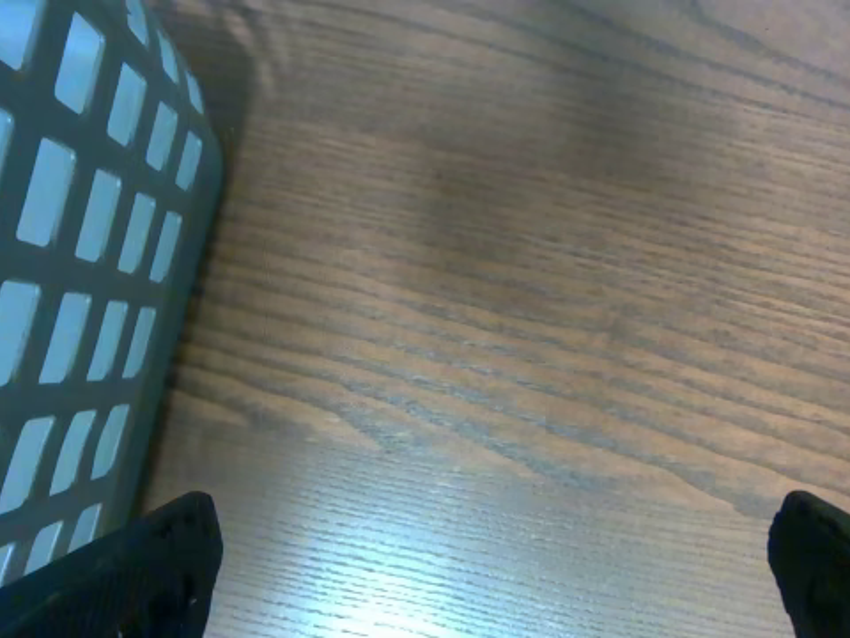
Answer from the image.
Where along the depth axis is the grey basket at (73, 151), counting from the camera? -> 15 centimetres
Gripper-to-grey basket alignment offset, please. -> left by 11 centimetres, then up by 5 centimetres
